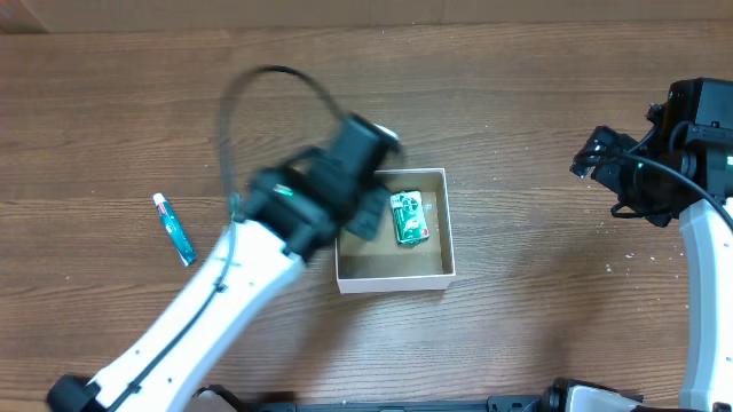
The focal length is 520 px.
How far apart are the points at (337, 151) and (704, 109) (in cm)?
36.1
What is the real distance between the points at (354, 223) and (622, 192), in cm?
32.8
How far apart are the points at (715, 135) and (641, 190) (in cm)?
10.0
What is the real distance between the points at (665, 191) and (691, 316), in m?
0.145
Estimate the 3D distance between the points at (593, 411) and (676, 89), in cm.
37.2
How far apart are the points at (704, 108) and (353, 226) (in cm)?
38.2
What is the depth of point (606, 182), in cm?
63.5
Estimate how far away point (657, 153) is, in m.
0.583
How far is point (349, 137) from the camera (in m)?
0.486
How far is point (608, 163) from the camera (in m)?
0.634
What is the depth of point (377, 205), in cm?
61.2
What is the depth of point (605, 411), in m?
0.582
